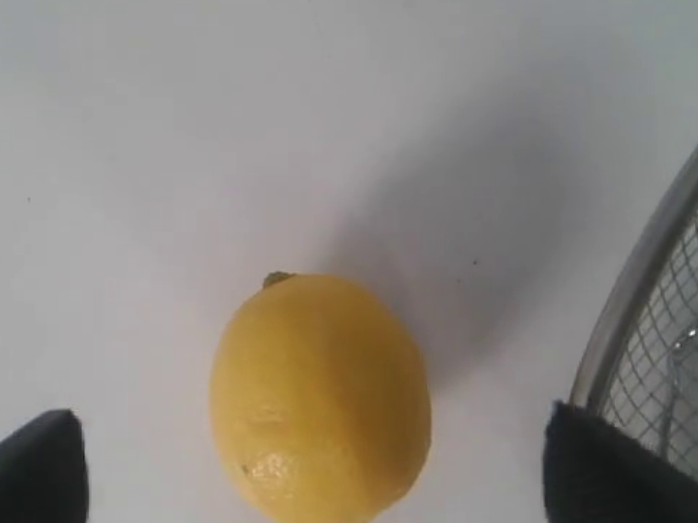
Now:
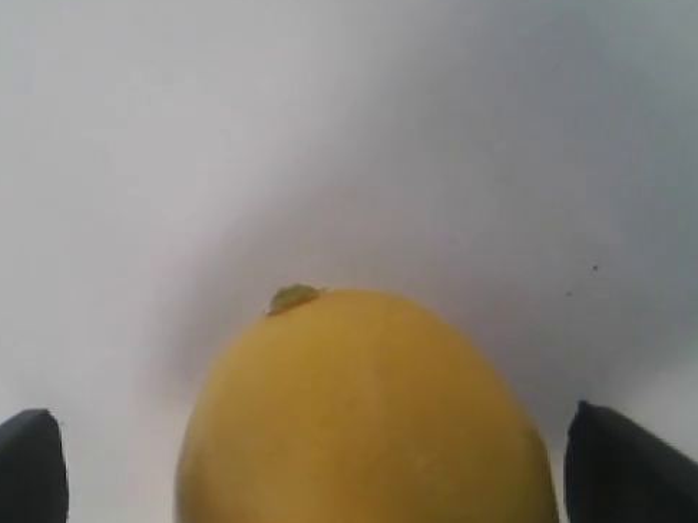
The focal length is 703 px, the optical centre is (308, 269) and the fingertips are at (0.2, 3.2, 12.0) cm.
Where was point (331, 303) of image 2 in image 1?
[297, 281]
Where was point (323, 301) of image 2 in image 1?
[292, 280]
